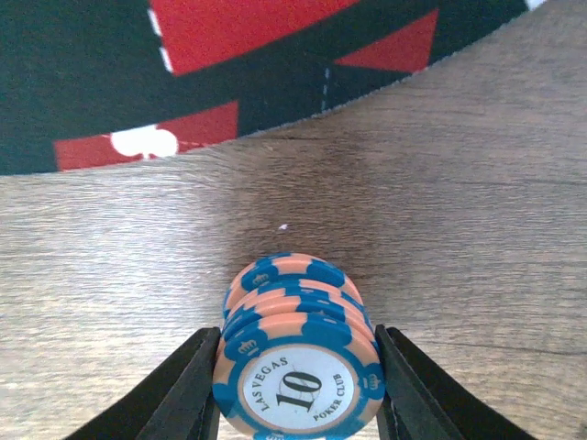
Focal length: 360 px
* **depth to the spot at pixel (137,224) (millimeters):** 97
* **depth to the spot at pixel (204,174) (millimeters):** 92
* **depth to the spot at pixel (234,379) (millimeters):** 79
